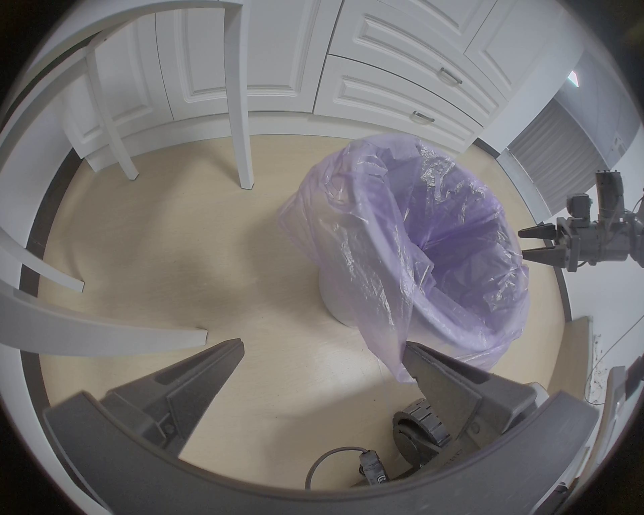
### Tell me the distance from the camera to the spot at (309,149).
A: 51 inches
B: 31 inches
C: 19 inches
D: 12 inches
C

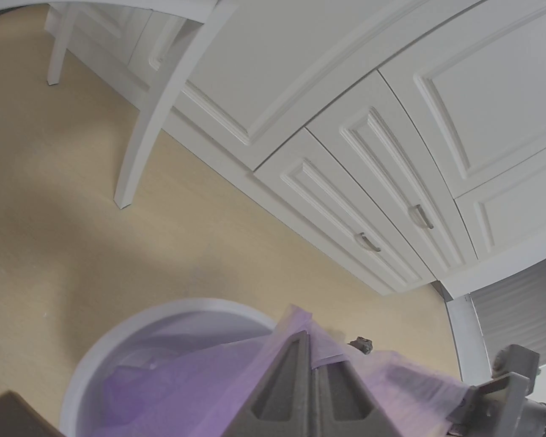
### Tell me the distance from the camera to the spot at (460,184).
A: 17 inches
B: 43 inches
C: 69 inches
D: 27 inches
A

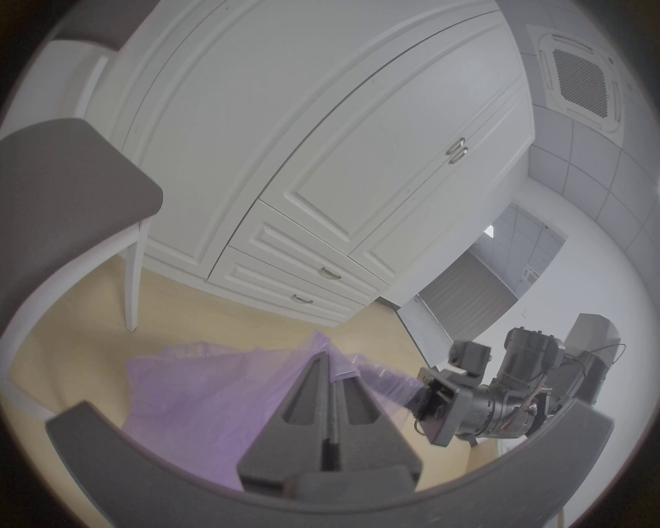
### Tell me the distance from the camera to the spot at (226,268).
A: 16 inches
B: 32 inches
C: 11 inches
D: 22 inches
D

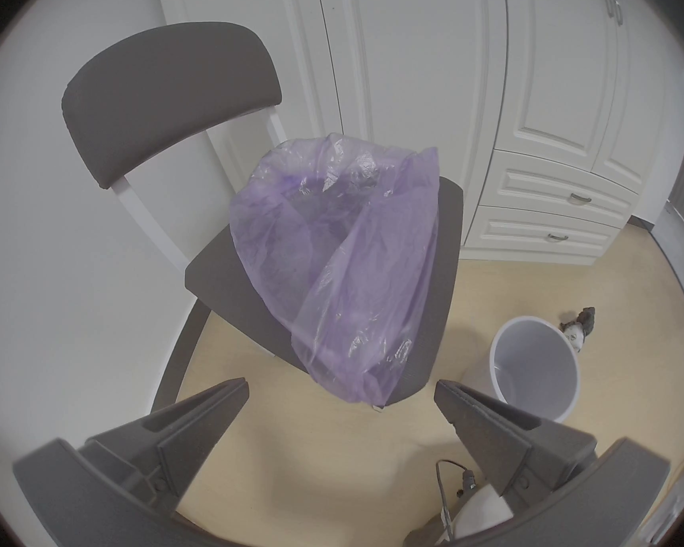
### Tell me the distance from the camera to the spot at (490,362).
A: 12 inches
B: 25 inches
A

